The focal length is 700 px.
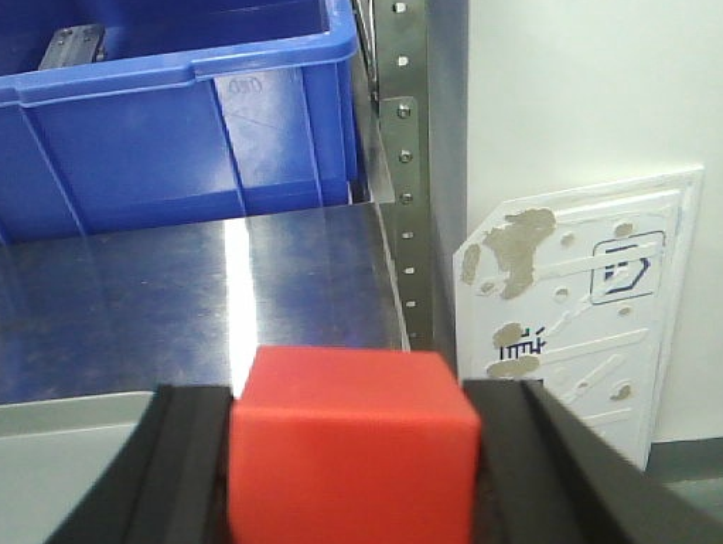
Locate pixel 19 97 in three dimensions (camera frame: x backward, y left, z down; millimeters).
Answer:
(-479, 237, -121)

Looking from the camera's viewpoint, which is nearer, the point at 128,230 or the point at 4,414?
the point at 4,414

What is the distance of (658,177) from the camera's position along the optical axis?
33.93 inches

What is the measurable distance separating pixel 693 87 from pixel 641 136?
7.4 cm

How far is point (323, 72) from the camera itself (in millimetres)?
496

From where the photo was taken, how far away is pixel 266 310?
46.5cm

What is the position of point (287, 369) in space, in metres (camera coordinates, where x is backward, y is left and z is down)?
(-0.100, 0.011, 0.014)

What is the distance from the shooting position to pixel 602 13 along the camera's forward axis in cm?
70.9

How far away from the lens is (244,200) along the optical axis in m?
0.566

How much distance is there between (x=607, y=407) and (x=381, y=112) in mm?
649

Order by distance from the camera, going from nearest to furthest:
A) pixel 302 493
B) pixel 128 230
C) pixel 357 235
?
pixel 302 493 < pixel 357 235 < pixel 128 230

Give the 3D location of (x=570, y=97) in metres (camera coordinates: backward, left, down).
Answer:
(-0.766, -0.227, -0.191)

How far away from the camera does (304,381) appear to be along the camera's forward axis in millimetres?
96

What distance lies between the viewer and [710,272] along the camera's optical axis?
978 mm

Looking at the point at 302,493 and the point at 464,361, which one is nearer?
the point at 302,493

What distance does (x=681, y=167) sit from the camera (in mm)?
859

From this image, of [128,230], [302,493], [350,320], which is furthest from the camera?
[128,230]

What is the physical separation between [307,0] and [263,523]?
88.1cm

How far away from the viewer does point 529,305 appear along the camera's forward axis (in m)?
0.939

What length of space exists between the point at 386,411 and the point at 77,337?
16.52 inches

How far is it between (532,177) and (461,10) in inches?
8.67

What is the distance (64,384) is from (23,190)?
19.0 cm
